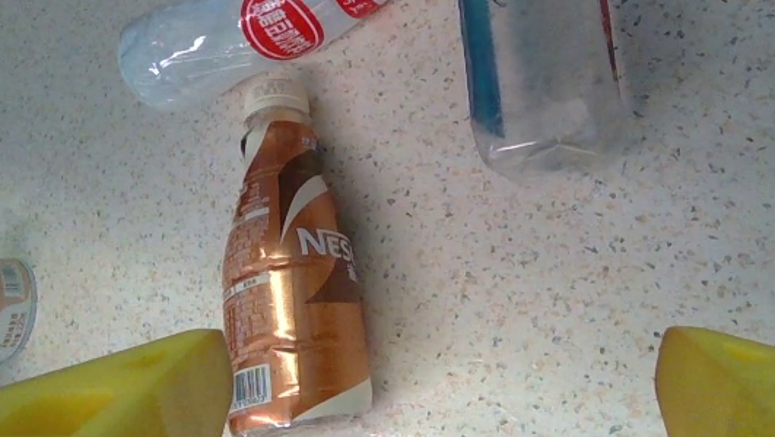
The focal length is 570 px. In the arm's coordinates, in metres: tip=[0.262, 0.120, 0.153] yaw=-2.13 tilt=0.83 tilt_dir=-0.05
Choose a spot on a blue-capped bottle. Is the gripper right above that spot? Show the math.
Blue-capped bottle: at (543, 82)
Where the gripper would land: (622, 317)
Gap right in the picture ≈ -0.008 m
Gap up in the picture ≈ 0.077 m
Picture right, in the arm's axes = (cos(yaw), sin(yaw)) = (cos(-2.13), sin(-2.13)) = (-0.531, -0.848)
Picture up, in the arm's axes = (-sin(yaw), cos(yaw)) = (0.848, -0.531)
Move = gap right × picture right + gap up × picture up = -0.008 × (-0.531, -0.848) + 0.077 × (0.848, -0.531) = (0.070, -0.034) m
Target = tip + move = (0.262, 0.120) + (0.070, -0.034) = (0.332, 0.086) m
Length of the move = √(0.070² + (-0.034)²) = 0.078 m
Lined up (within 0.02 m)? 0.078 ≥ 0.02, so no
